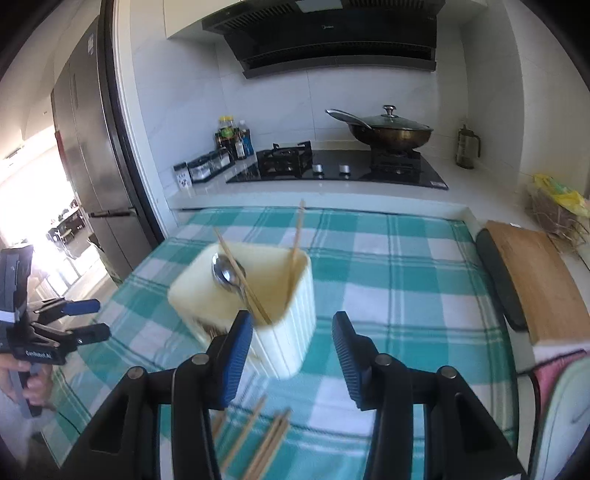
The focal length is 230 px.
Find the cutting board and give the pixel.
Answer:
[542,281]

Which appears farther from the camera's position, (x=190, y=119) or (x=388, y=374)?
(x=190, y=119)

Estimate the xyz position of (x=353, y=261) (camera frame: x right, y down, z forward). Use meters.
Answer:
(0.124, 0.013, 0.438)

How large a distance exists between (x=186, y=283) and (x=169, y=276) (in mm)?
252

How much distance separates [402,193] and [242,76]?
1022 mm

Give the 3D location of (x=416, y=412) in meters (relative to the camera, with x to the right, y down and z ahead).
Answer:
(0.155, 0.195, 0.198)

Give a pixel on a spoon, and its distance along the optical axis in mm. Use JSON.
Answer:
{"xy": [227, 275], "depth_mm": 316}

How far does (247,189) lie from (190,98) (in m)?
0.614

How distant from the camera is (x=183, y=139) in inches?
32.04

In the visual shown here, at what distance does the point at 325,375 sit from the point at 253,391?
0.099 m

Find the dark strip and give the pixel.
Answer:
(498,277)

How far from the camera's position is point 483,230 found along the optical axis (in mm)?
359

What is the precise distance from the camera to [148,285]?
466 millimetres

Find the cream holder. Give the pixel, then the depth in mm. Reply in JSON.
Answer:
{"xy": [288, 332], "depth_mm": 220}

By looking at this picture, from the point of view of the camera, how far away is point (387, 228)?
1.678 ft

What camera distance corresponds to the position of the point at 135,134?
578 mm

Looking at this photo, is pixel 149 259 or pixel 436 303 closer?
pixel 436 303

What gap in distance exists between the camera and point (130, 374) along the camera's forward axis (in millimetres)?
60

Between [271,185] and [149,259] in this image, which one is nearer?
[149,259]

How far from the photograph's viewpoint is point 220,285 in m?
0.327

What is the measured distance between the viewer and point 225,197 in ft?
2.311
